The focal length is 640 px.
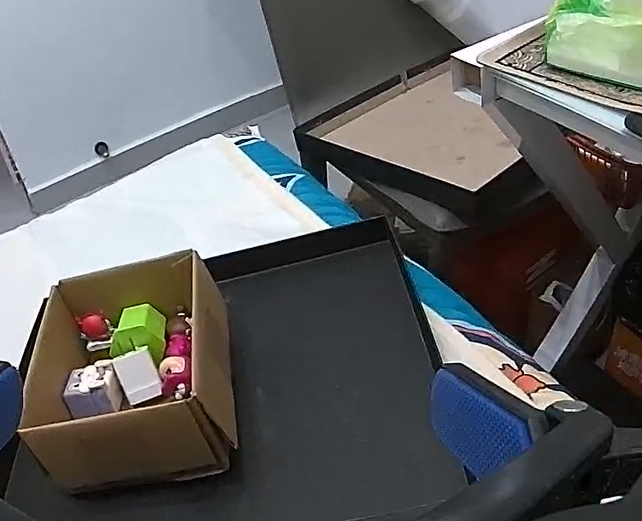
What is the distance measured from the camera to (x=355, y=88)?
3.558ft

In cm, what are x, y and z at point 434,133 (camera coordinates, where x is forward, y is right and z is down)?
(92.3, 17.1, -18.4)

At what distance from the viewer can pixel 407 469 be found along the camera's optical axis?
0.49m

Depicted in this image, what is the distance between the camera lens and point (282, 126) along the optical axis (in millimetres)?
1996

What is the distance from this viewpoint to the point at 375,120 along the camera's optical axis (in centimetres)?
99.9

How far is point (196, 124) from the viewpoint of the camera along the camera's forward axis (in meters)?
1.99

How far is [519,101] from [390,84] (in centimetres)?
56.1

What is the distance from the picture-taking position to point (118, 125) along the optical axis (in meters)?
1.85

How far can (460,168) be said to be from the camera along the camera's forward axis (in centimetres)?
83.5

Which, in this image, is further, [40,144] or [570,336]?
[40,144]

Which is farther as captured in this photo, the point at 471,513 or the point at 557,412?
the point at 557,412

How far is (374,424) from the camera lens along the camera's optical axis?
536 millimetres

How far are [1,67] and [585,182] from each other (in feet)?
5.12

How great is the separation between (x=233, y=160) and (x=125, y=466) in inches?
20.91

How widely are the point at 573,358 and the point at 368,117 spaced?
1.622ft

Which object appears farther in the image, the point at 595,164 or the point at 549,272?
the point at 549,272

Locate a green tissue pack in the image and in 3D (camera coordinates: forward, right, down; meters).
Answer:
(617, 38), at (0.423, 0.229, -0.160)

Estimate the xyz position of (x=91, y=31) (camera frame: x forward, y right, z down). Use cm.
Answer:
(165.9, -64.5, -65.8)
